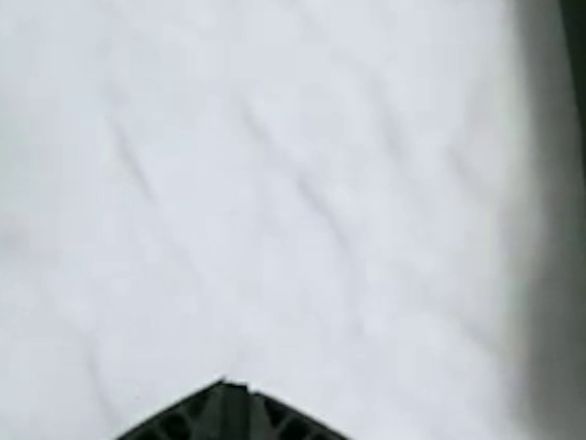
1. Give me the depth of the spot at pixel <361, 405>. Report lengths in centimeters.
Its depth is about 19.8 cm.
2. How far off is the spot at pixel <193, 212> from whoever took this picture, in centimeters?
Approximately 18.9 cm.
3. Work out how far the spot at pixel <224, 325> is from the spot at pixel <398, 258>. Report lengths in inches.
Roughly 1.5 in.
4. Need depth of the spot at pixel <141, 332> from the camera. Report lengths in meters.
0.195 m, roughly.
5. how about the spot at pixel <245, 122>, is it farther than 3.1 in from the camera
yes
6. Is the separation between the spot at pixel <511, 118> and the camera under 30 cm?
yes
